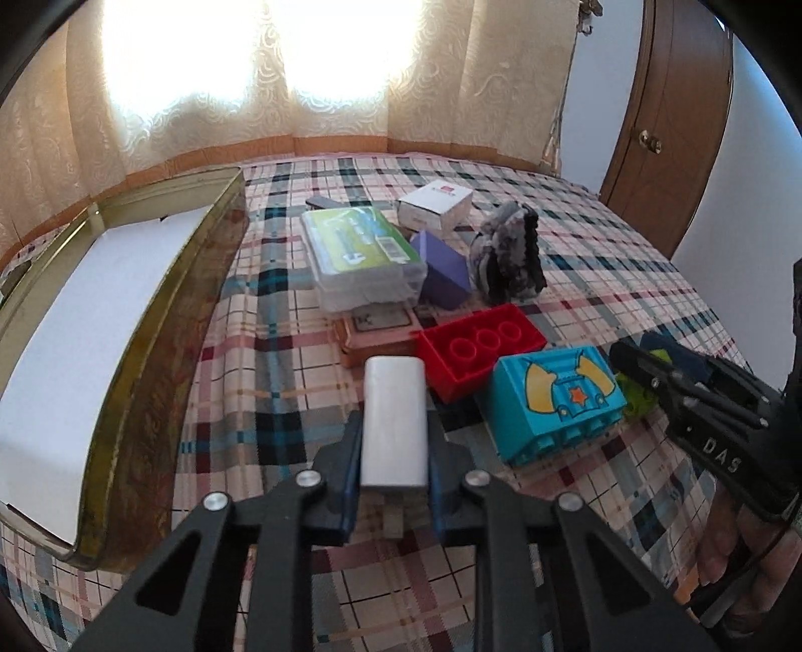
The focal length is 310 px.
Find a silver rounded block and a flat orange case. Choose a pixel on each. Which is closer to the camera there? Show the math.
Silver rounded block: pixel (395, 396), depth ≈ 10.1 cm
Flat orange case: pixel (376, 336), depth ≈ 14.5 cm
Depths: 10.1 < 14.5
Answer: silver rounded block
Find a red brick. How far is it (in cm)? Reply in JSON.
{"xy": [481, 346], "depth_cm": 14.2}
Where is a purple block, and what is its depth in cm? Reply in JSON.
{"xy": [444, 271], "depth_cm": 16.9}
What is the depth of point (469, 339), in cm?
14.9
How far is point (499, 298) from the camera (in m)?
0.19
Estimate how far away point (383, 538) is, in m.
0.10
